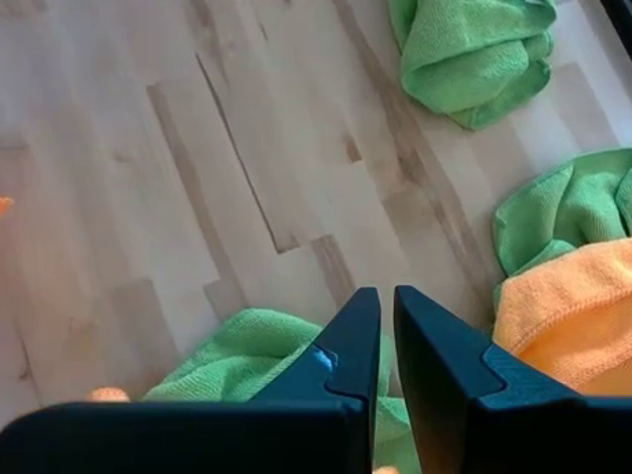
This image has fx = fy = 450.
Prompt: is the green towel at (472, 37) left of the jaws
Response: no

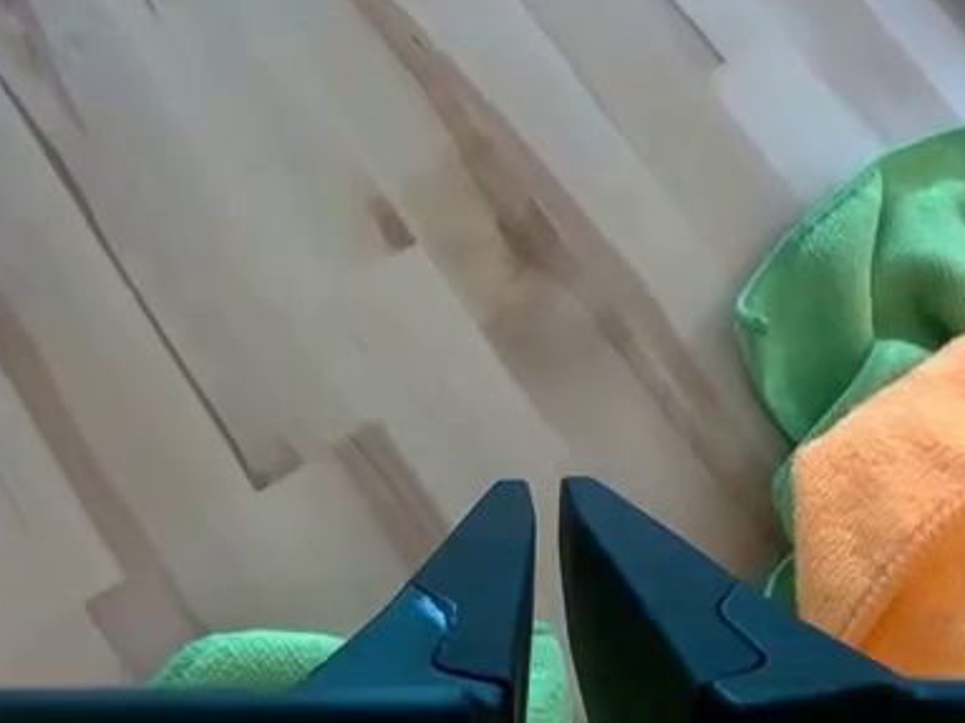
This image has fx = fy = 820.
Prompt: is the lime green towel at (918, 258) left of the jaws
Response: no

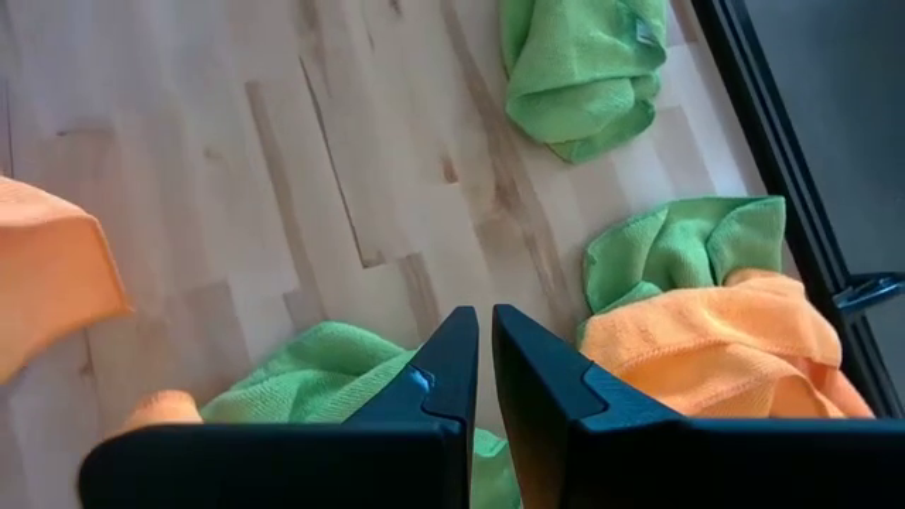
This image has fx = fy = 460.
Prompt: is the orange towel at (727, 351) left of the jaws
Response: no

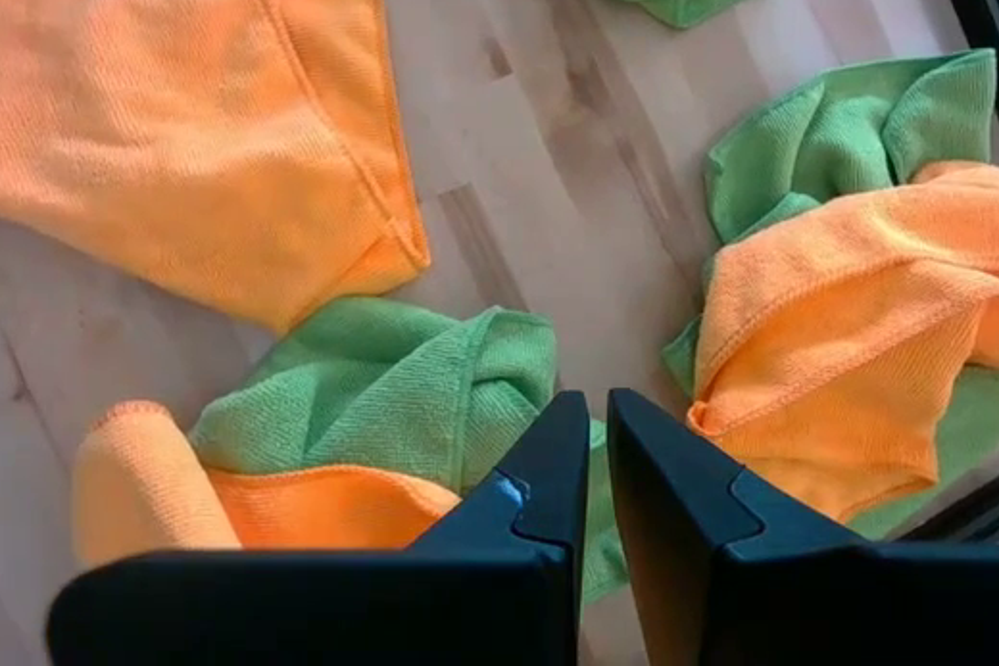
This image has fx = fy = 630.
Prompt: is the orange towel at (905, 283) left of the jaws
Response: no

